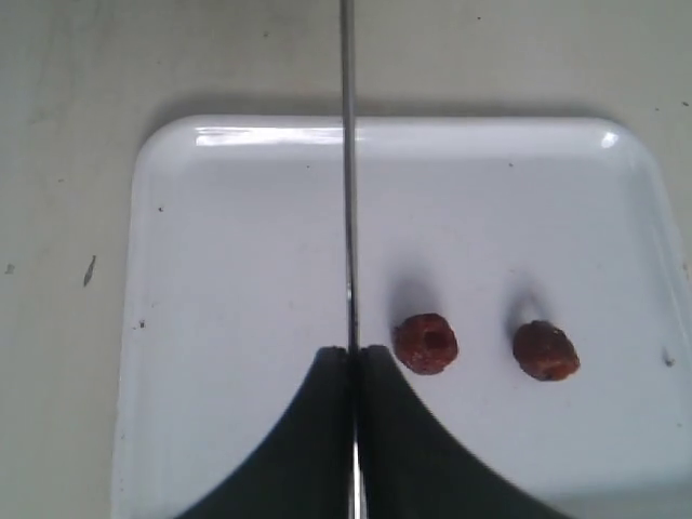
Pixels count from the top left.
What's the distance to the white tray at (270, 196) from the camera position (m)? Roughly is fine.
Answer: 0.26
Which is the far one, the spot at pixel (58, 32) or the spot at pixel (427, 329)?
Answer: spot at pixel (58, 32)
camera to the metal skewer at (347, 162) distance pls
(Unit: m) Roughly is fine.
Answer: 0.27
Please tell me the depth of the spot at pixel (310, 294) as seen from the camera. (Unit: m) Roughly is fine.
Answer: 0.24
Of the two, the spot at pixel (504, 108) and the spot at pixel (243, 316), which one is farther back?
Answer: spot at pixel (504, 108)
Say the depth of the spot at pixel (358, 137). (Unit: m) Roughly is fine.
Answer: 0.27
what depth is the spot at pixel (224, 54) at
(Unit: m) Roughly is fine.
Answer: 0.28
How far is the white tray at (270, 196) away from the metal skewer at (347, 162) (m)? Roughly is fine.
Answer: 0.04
